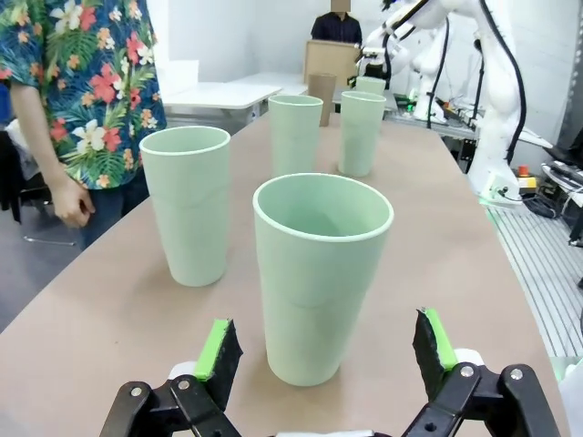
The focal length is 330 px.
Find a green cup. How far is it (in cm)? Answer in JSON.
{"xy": [321, 274], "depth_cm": 18.0}
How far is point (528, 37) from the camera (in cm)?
266.2
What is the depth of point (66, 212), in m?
0.638
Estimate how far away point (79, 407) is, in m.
0.210
